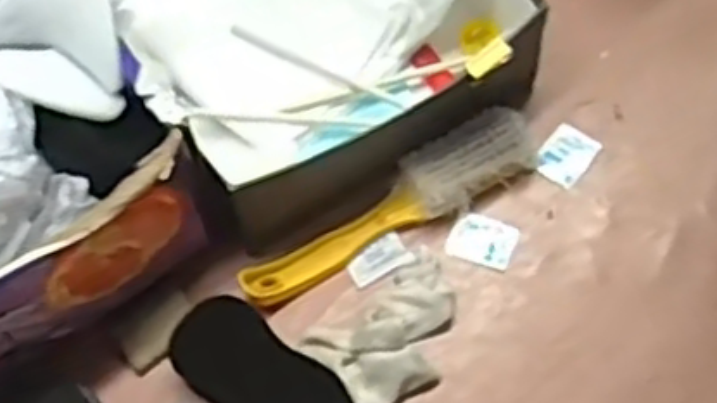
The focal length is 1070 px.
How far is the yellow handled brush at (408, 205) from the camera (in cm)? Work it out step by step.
Edges: (243, 296), (527, 128)
Actual size across the view ≈ 22.7 cm
Size in pixels = √((527 − 243)² + (296 − 128)²) = 330 px
Depth = focal length × actual size ÷ size in pixels = 1070 × 22.7 ÷ 330 = 73.6 cm
